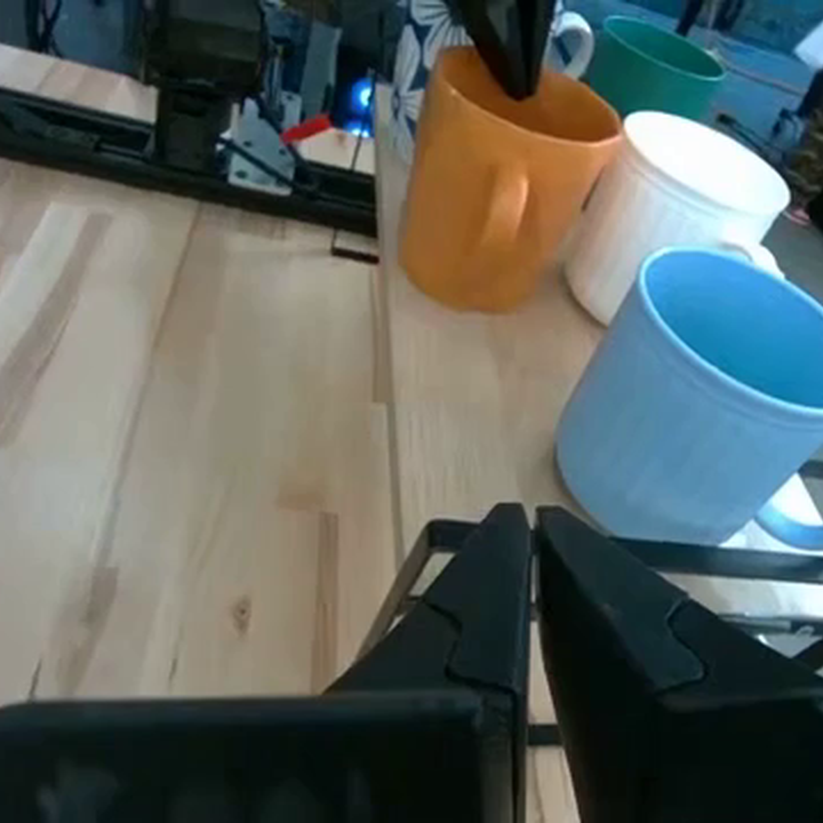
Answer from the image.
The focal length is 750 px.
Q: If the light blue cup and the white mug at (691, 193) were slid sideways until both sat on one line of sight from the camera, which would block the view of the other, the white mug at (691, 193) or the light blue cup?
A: the light blue cup
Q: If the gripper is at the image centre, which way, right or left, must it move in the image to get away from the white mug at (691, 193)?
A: left
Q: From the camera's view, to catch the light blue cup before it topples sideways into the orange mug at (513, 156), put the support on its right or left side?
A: left
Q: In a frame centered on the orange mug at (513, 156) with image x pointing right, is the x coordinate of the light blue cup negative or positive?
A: positive
